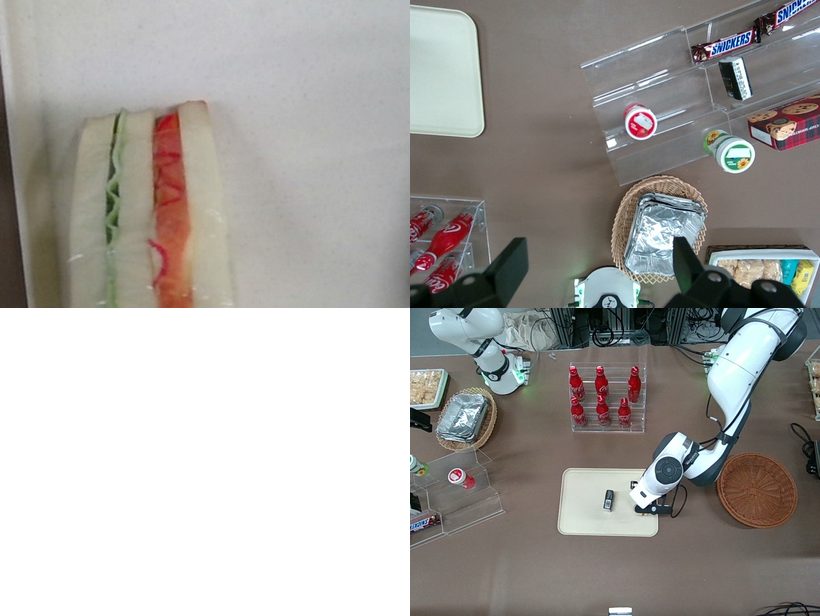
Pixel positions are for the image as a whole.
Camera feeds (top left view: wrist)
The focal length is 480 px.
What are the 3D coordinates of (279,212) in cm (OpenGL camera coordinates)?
(3.1, -2.5, -20.0)

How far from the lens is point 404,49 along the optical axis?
0.645 ft

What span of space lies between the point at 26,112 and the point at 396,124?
14.8 centimetres

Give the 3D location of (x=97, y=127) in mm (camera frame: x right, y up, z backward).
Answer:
(-36, 9, -161)

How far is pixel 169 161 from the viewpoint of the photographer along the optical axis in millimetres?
144

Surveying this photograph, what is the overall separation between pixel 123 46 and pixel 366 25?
0.309 feet

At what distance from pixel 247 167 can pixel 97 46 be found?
74mm

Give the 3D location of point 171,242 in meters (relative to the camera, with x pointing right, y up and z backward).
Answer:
(-0.009, -0.024, -0.126)

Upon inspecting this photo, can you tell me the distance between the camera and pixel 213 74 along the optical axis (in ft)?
0.618

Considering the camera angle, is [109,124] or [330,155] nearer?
[109,124]

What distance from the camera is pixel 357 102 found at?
197 mm

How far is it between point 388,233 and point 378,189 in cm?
2.1

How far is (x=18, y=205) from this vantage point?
0.186 metres

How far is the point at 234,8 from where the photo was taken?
186mm

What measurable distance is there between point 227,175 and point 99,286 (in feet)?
0.279

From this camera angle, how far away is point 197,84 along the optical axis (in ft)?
0.617

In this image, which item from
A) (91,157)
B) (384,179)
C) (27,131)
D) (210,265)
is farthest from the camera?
(384,179)

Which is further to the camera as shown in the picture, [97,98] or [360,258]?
[360,258]

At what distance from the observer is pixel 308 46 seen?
192 millimetres

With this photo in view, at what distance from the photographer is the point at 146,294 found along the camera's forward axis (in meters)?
0.121

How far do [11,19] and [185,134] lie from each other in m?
0.079

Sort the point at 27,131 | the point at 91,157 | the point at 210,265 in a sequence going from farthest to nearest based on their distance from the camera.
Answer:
1. the point at 27,131
2. the point at 91,157
3. the point at 210,265

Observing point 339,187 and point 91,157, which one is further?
point 339,187
